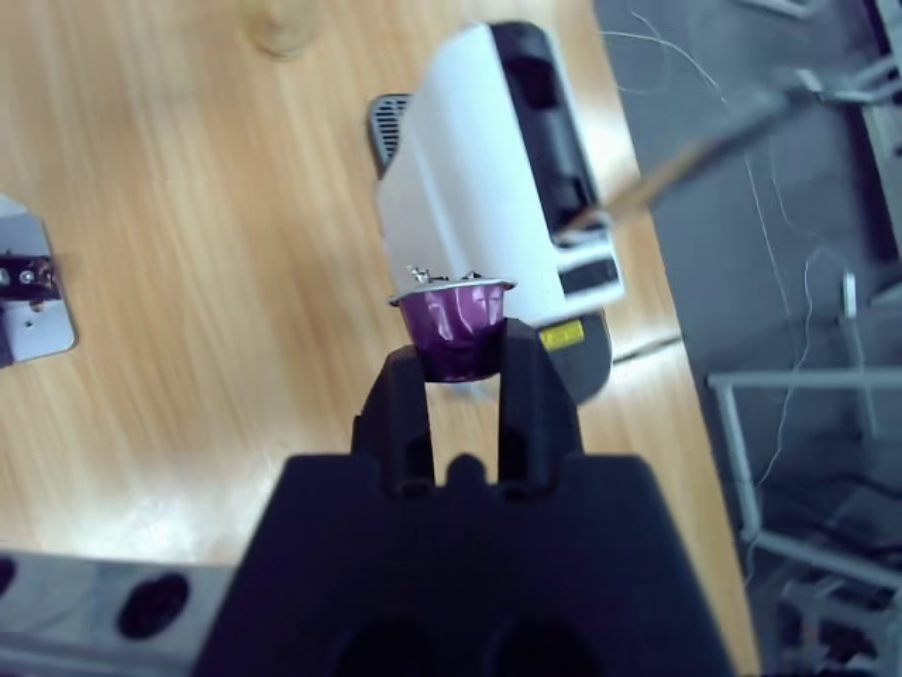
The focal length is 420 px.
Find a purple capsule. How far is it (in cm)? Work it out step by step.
Position in the image: (454, 325)
Edges: (437, 381), (453, 282)
Span in pixels = sqrt((453 - 437)^2 + (381 - 282)^2) = 100 px
Physical span: about 2.7 cm
Distance from the camera = focal length * physical span / span in pixels = 420 * 2.7 / 100 = 11.3 cm
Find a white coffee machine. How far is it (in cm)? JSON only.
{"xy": [493, 157], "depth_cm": 26.9}
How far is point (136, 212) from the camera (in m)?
0.348
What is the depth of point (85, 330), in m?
0.327
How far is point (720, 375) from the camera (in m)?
1.726
